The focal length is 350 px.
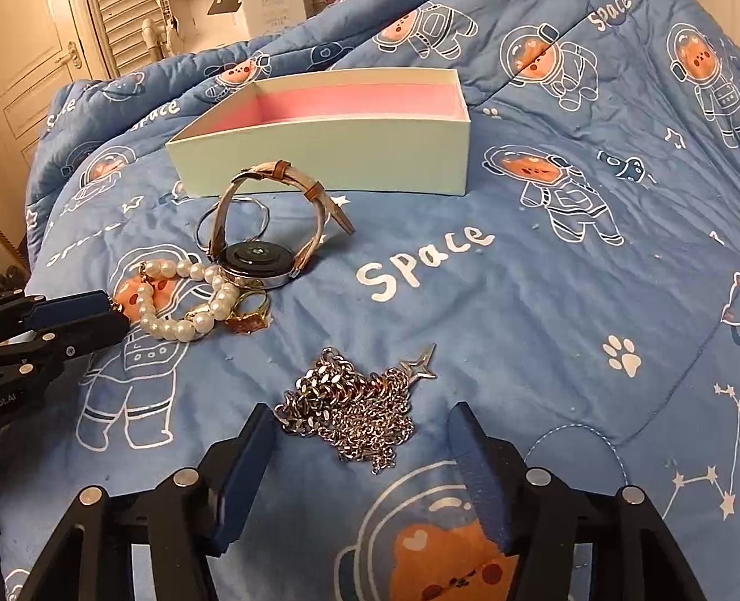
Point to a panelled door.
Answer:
(21, 66)

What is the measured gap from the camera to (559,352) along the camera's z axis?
5.10 inches

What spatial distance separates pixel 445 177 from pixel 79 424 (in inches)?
9.15

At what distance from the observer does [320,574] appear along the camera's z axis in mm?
82

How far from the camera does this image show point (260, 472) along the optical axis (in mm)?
94

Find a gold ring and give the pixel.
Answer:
[248, 315]

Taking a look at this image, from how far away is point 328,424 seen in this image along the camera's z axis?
0.384ft

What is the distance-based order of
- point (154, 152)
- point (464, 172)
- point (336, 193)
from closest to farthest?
point (464, 172) → point (336, 193) → point (154, 152)

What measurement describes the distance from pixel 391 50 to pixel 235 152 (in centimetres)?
23.4

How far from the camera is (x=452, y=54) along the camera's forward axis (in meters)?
0.281

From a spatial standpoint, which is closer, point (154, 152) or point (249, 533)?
point (249, 533)

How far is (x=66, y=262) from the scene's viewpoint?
0.621 ft

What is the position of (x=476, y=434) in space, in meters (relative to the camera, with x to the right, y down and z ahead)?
(0.031, 0.039, 0.093)

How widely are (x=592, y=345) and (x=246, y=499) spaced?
0.145 metres

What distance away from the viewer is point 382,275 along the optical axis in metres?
0.161

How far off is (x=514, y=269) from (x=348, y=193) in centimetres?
10.8

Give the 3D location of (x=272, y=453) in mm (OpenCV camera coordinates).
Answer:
(-33, 52, 108)

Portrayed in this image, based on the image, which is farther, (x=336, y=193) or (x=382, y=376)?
(x=336, y=193)

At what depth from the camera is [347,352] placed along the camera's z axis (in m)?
0.136
